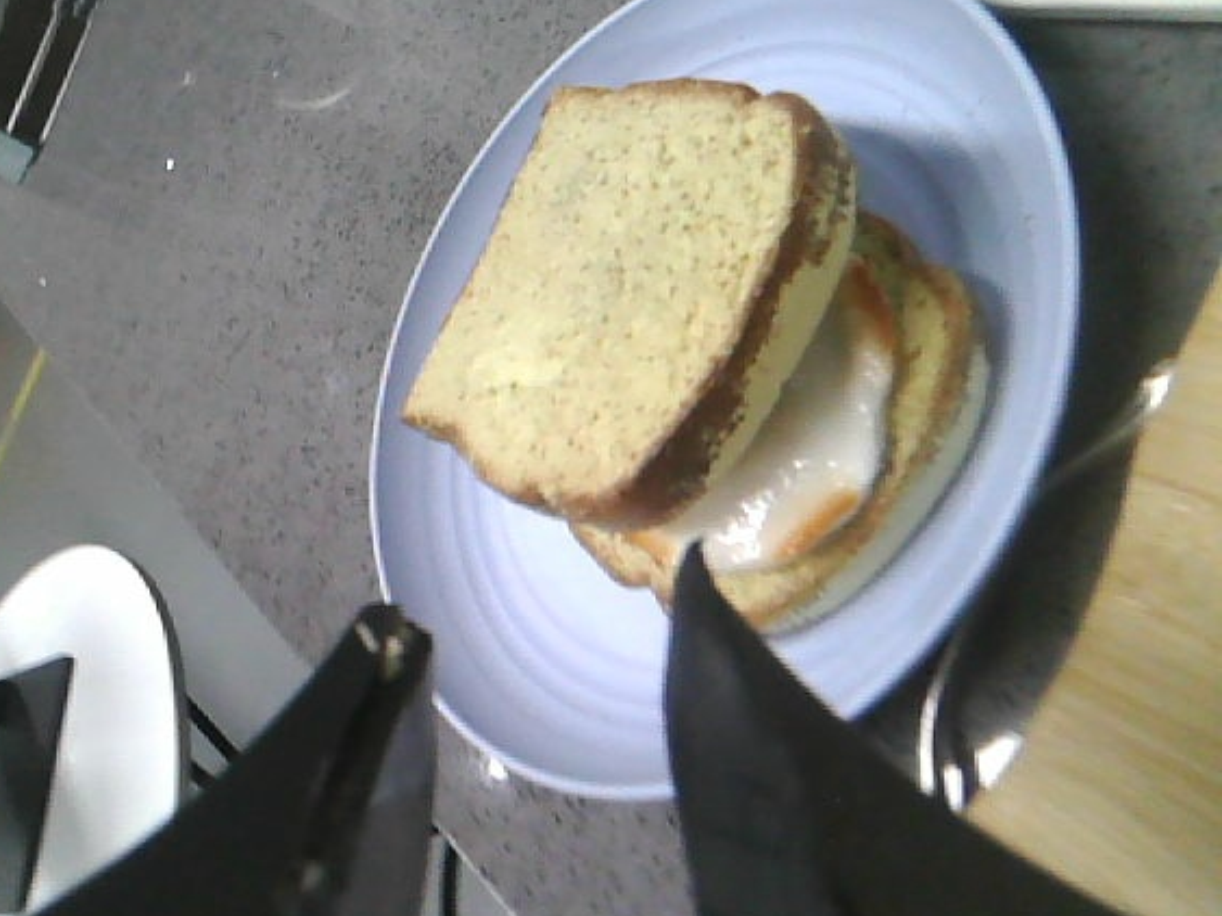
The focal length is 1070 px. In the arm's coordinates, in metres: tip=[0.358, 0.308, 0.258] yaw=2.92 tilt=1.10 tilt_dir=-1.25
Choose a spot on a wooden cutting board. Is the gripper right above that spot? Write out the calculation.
Wooden cutting board: pixel (1108, 799)
Going straight down, the gripper lands at: (1051, 793)
Offset right in the picture ≈ 0.009 m
Offset up in the picture ≈ -0.002 m
Picture right, in the arm's axes = (cos(yaw), sin(yaw)) = (cos(2.92), sin(2.92)) = (-0.976, 0.220)
Picture up, in the arm's axes = (-sin(yaw), cos(yaw)) = (-0.220, -0.976)
Move = offset right × picture right + offset up × picture up = 0.009 × (-0.976, 0.220) + (-0.002) × (-0.220, -0.976) = (-0.008, 0.004) m
Goal = tip + move = (0.358, 0.308) + (-0.008, 0.004) = (0.350, 0.312) m
Distance to move = √((-0.008)² + 0.004²) = 0.009 m
Lined up (within 0.02 m)? 0.009 < 0.02, so yes
